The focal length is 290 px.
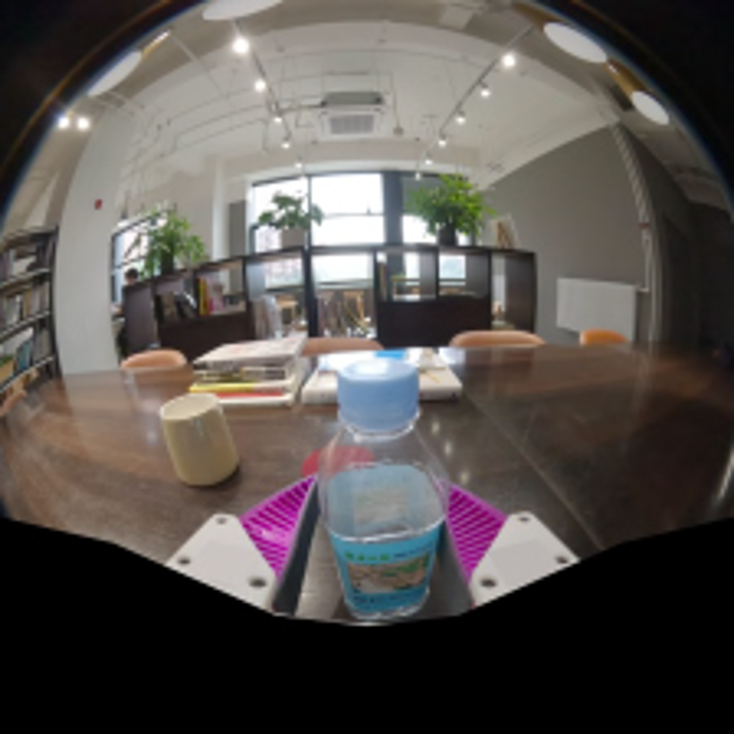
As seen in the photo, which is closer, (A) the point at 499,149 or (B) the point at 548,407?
(B) the point at 548,407

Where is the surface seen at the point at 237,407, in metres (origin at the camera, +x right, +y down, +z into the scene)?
(-0.243, 0.078, 0.492)

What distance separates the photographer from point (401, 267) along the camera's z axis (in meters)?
5.86

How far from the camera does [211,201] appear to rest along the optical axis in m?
4.51

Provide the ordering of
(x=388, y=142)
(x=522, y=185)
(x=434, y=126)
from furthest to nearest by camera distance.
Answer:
(x=388, y=142) > (x=434, y=126) > (x=522, y=185)

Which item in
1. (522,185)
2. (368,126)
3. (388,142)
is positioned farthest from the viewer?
(388,142)

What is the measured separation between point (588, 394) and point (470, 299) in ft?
4.39

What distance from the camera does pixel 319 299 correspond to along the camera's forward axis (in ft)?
5.45

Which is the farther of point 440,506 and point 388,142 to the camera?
point 388,142

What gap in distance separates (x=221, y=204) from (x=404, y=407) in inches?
262.23

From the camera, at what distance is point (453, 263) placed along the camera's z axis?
5.32 meters

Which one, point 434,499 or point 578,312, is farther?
point 578,312

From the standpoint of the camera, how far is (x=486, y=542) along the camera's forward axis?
88mm

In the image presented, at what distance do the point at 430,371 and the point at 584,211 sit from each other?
12.714ft

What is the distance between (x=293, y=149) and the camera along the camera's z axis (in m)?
4.63

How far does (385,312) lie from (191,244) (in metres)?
1.49

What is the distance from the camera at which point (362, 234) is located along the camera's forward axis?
18.734 ft

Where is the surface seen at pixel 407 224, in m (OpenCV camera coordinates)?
(0.878, -3.105, 5.707)

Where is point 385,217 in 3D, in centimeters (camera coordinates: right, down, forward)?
(37.1, -320.9, 562.1)

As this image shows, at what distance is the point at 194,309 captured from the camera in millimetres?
1624

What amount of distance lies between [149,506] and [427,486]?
31.7cm

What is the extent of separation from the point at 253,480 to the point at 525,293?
2070 millimetres

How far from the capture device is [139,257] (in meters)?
4.44
